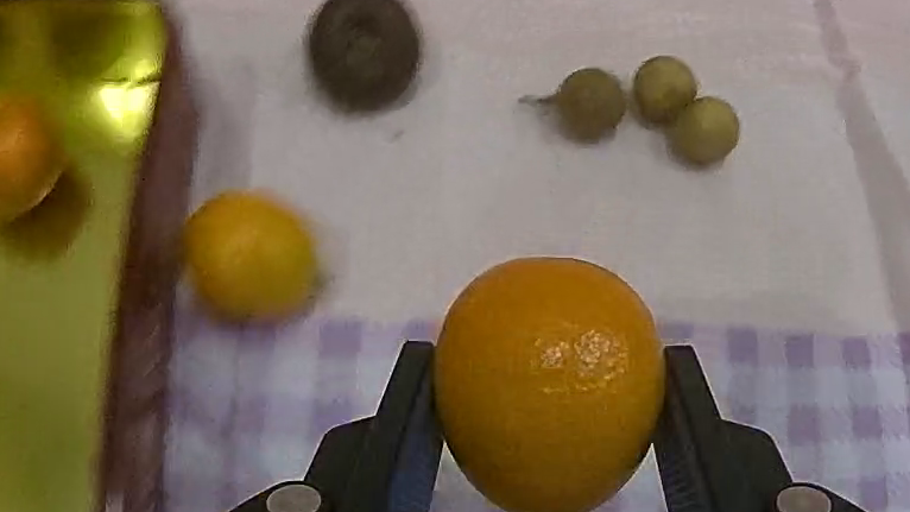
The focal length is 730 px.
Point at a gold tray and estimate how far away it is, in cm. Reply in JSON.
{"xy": [10, 444], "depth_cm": 16.3}
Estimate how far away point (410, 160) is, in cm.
24.4
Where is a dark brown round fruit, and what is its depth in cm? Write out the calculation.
Pixel: (366, 48)
Edge pixels: (307, 49), (419, 49)
Size in pixels = 419 - 307 = 112 px
Real size ≈ 3.9 cm
Distance from the camera = focal length * real size / size in pixels = 730 * 3.9 / 112 = 25.4 cm
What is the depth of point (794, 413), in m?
0.22
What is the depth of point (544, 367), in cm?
9.7
